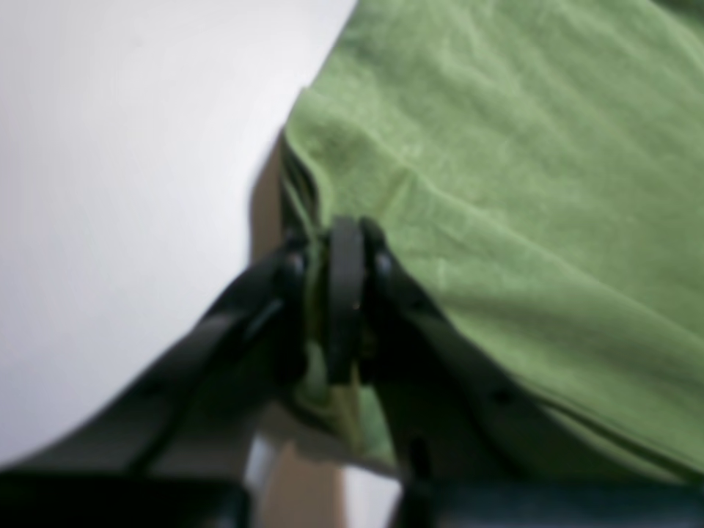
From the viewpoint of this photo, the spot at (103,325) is 11.2 centimeters away.
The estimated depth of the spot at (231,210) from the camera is 13.2 centimeters.
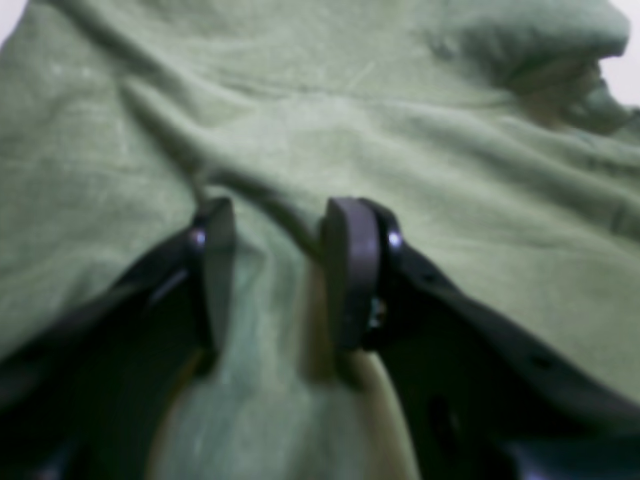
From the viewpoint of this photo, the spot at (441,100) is 16.2 centimeters away.
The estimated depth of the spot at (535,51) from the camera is 16.1 centimeters.
